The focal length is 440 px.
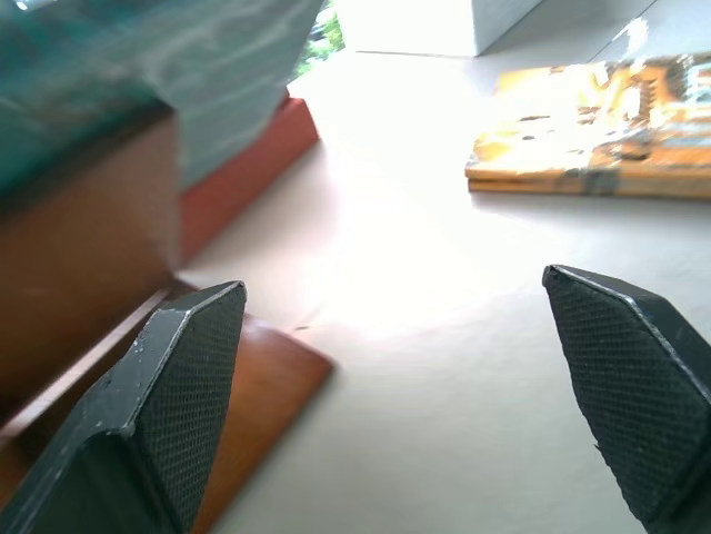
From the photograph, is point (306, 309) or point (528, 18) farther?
point (528, 18)

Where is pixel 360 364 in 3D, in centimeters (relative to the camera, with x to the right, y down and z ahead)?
(0.3, 6.1, 28.0)

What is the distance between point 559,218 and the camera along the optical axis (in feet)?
1.036

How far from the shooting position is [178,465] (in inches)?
2.59

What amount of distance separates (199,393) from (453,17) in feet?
1.958

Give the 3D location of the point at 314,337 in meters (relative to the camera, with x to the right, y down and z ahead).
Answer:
(-0.028, 0.048, 0.306)

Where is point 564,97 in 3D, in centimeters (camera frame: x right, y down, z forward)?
(18.6, -15.2, 38.6)

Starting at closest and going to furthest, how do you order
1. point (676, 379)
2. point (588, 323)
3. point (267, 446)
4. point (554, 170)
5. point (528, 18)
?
point (676, 379)
point (588, 323)
point (267, 446)
point (554, 170)
point (528, 18)

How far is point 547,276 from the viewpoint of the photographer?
4.09 inches

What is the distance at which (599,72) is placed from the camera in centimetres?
39.6

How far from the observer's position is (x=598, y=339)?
81 millimetres

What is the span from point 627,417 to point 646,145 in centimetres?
30.9

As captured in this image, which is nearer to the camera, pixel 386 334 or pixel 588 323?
pixel 588 323

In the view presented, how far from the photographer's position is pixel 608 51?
0.491 metres

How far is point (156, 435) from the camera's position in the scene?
0.061 metres

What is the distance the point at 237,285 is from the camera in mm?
99

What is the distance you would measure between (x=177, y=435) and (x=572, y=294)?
0.079m

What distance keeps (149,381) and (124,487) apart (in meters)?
0.014

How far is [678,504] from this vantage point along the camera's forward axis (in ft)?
0.209

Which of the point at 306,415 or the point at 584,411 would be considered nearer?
the point at 584,411

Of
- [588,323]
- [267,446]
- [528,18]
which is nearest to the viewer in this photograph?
[588,323]

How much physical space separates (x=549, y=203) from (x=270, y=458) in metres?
0.265
